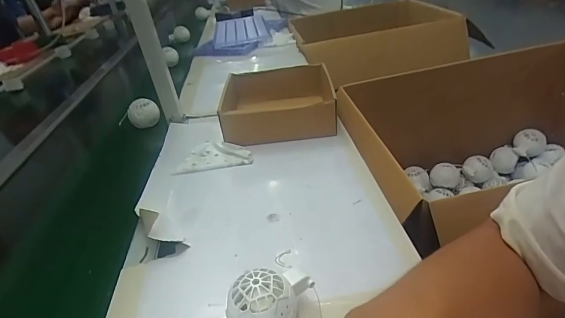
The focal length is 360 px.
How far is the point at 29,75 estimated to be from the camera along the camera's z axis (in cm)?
149.3

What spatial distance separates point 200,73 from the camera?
1.067 meters

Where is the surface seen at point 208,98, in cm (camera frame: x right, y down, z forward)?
(-19.0, -15.3, 92.8)

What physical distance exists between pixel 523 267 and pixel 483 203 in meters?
0.127

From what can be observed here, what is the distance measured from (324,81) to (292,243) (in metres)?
0.455

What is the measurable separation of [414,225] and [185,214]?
293 mm

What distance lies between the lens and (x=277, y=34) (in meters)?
1.164

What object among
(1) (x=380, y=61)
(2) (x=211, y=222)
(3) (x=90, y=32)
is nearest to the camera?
(2) (x=211, y=222)

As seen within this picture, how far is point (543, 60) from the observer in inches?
30.31

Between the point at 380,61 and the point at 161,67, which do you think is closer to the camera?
the point at 161,67

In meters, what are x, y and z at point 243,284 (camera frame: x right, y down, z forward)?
(-0.034, 0.110, 0.319)

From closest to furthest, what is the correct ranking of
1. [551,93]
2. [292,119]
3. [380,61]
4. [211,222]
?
[211,222] → [292,119] → [551,93] → [380,61]

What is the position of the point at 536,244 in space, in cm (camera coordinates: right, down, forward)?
(20.9, 7.1, 30.0)

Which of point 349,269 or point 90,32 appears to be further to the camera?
point 90,32

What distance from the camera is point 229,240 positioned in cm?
44.4

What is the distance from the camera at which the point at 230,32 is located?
1506 mm

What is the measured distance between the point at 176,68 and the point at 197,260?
3.153ft

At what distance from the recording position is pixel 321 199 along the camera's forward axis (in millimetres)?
492

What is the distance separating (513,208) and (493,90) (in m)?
0.561

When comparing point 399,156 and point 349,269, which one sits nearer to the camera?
point 349,269

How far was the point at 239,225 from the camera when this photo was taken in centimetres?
46.4

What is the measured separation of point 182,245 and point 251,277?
0.490 feet

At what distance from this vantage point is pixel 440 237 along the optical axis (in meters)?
0.434
